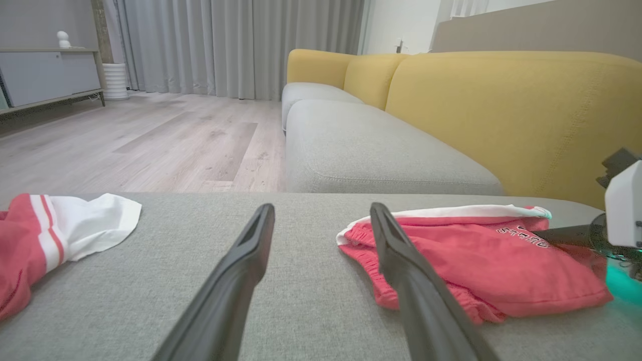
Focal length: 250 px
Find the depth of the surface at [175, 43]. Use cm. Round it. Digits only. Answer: 301
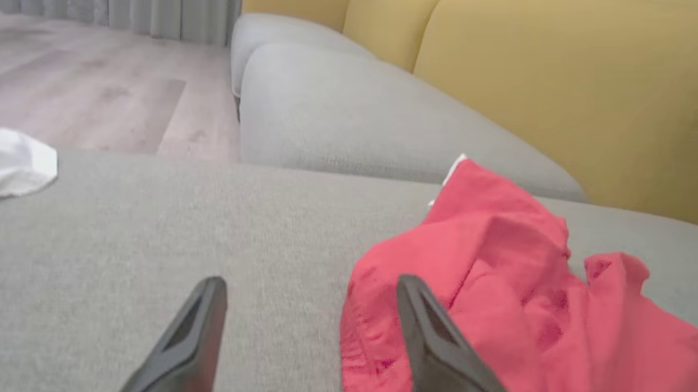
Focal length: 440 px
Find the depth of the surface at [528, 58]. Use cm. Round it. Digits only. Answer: 111
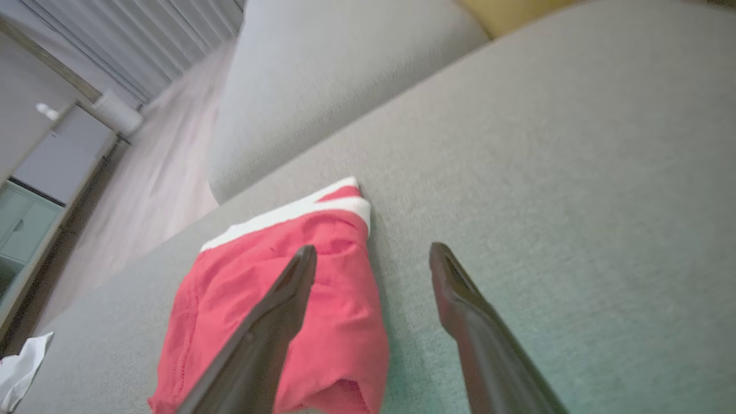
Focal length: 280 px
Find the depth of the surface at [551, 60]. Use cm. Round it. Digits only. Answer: 24
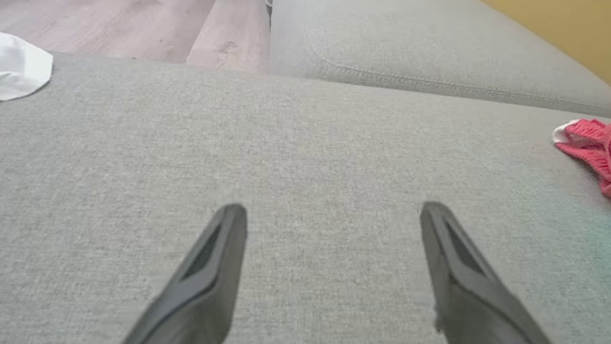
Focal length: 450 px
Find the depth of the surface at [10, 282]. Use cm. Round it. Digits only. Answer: 18
